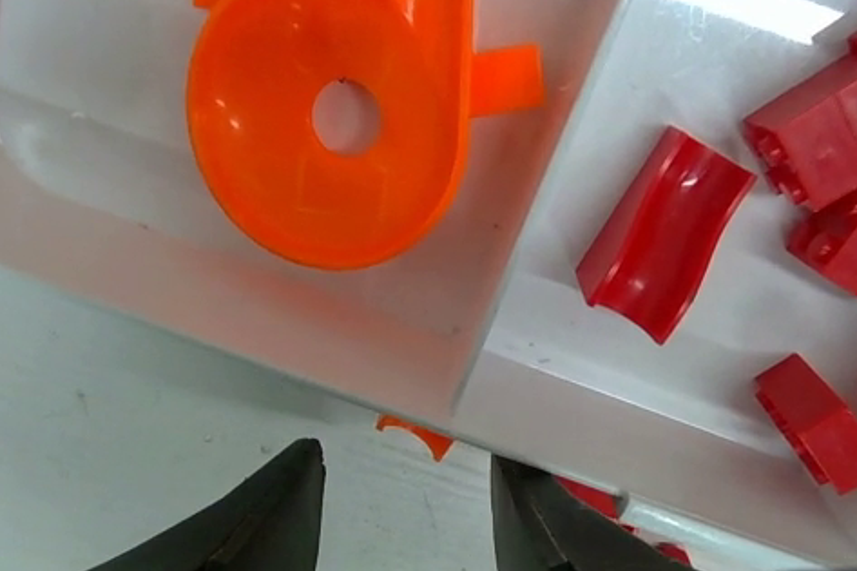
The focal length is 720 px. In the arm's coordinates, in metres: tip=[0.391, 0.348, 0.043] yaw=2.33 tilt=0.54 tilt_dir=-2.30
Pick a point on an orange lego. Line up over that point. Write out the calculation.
Orange lego: pixel (296, 26)
Spot straight below the gripper: (411, 425)
Offset right in the image ≈ -0.015 m
Offset up in the image ≈ 0.080 m
Image right, in the arm's axes = (cos(yaw), sin(yaw)) = (cos(2.33), sin(2.33)) = (-0.688, 0.725)
Image up, in the arm's axes = (-sin(yaw), cos(yaw)) = (-0.725, -0.688)
Move = offset right · image right + offset up · image up = -0.015 · (-0.688, 0.725) + 0.080 · (-0.725, -0.688) = (-0.048, -0.066) m
Target = tip + move = (0.391, 0.348) + (-0.048, -0.066) = (0.343, 0.282) m
Distance to move = √((-0.048)² + (-0.066)²) = 0.082 m
Lined up already (within 0.02 m)? 0.082 ≥ 0.02, so no
